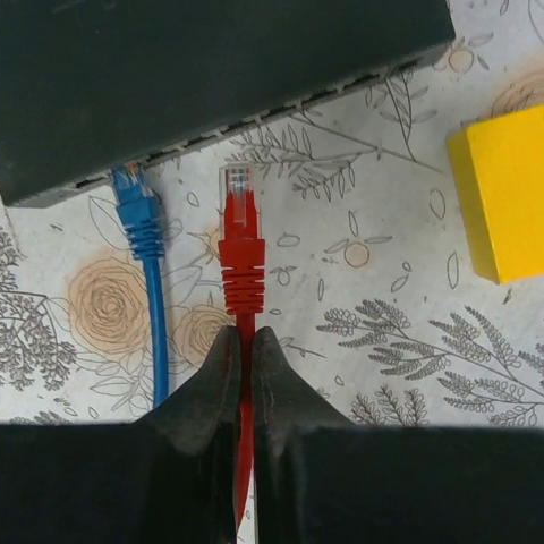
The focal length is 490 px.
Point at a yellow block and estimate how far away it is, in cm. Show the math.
Position in the image: (513, 193)
Edge pixels: (496, 116), (531, 275)
Size in pixels = √((531 − 496)² + (275 − 116)²) = 163 px
Real size ≈ 5.0 cm
Distance from the camera = focal length × real size ÷ size in pixels = 490 × 5.0 ÷ 163 = 15.0 cm
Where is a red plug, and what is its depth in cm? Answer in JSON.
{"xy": [241, 243], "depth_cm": 13.6}
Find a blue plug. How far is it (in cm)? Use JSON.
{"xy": [133, 209], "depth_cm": 17.4}
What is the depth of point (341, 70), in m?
0.149
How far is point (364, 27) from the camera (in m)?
0.147
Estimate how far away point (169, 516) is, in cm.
3.9
